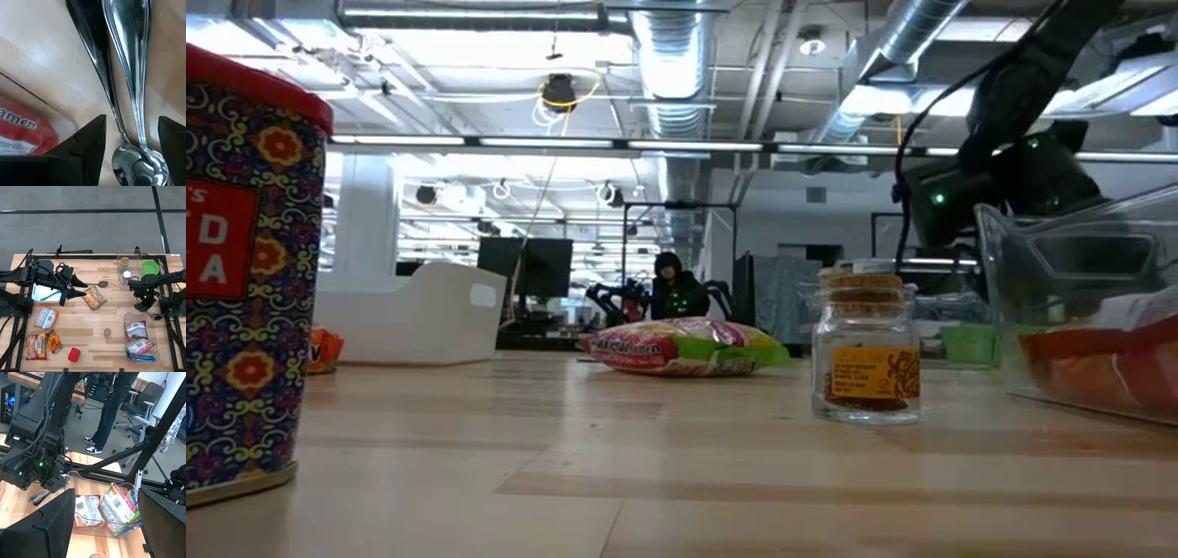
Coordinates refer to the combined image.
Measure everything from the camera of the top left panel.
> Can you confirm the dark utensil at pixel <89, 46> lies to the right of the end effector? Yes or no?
No
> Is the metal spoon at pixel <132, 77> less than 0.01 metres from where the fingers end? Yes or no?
No
